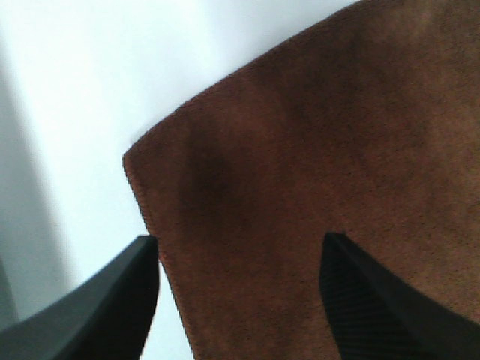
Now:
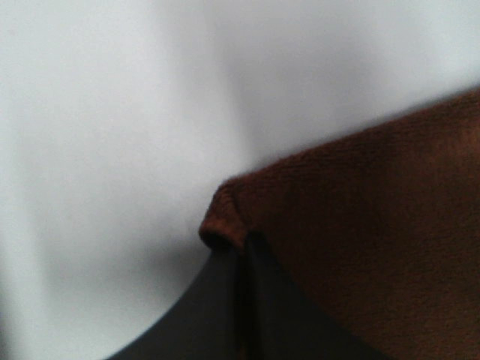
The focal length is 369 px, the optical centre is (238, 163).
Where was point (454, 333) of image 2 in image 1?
[318, 167]
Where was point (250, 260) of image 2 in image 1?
on the gripper
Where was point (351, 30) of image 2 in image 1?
out of view
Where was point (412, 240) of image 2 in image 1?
[290, 111]
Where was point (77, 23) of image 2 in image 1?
out of view
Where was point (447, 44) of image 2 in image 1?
out of view
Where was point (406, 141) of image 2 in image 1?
[284, 47]
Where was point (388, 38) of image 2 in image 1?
out of view
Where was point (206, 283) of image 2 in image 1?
on the gripper
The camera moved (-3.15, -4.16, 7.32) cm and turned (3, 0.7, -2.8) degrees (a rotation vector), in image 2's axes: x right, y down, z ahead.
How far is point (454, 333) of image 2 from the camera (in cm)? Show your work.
Same point in image 1: (318, 167)
Lens distortion: small
Corrected for the turn = (318, 167) rotated by (-3, -0.7, 2.8) degrees = (313, 190)
Shift in y = 190 - 333 = -143 px
Pixels from centre = 190 - 163 = 27 px
Depth = (focal length * move down - pixels from centre * move ahead) / shift = (369 * (-4.16) - 27 * 7.32) / (-143) = (-1535.04 - 197.64) / (-143) = -1732.68 / (-143) = 12.1 cm
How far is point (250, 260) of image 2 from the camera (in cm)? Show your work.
Same point in image 1: it moves with the camera, so can't triangulate
Estimated depth: about 9.8 cm
